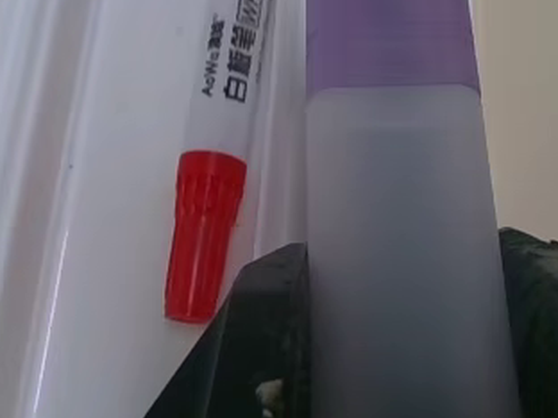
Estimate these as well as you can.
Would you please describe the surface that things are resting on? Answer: It is a smooth, white surface with raised ridges.
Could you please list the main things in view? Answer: Red-capped marker, translucent tube with purple top, dark gripper fingers
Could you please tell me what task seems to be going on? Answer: The gripper seems to be holding or picking up a translucent tube with a purple top.
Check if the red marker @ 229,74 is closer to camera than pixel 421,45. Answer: No
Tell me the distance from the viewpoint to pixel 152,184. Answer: The depth is 15.6 centimeters.
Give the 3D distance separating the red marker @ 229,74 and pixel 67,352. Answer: I'd say 6.6 centimeters.
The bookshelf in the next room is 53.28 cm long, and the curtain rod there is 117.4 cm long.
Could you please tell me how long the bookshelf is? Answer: The bookshelf is 53.28 cm long.
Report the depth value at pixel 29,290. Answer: Somewhere near 15.0 centimeters.
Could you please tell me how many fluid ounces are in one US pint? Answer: There are 16 US fluid ounces in one US pint.
